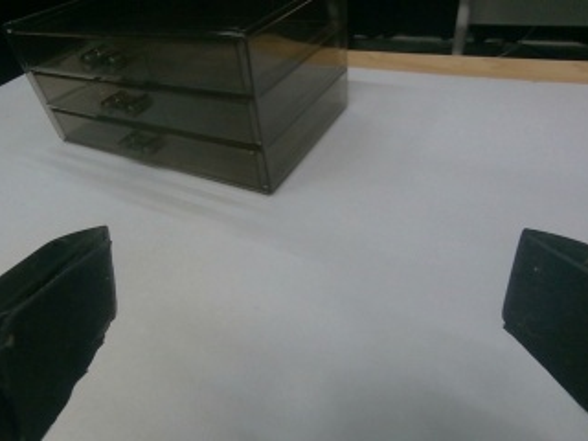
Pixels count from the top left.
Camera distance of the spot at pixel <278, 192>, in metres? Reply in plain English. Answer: The depth is 0.273 m.
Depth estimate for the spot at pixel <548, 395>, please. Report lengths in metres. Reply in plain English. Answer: I'd estimate 0.161 m.
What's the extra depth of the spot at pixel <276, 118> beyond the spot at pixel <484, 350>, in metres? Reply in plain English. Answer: 0.072 m behind.
